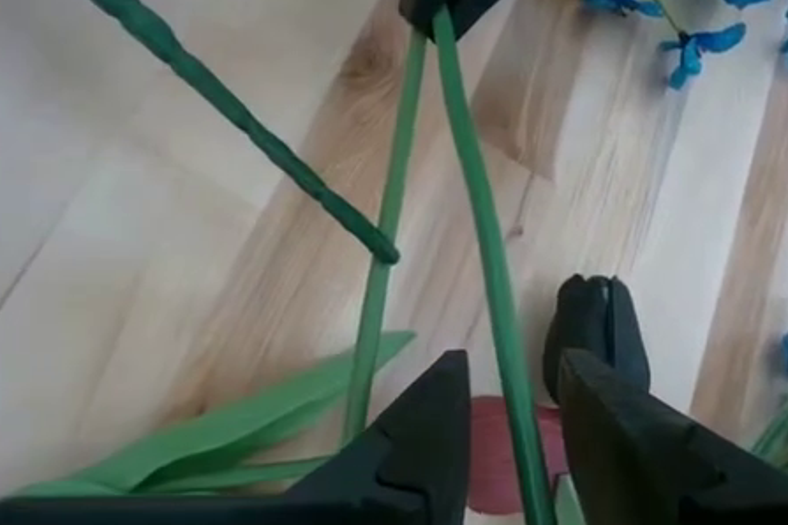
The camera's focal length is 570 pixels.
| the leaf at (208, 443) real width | 15 millimetres |
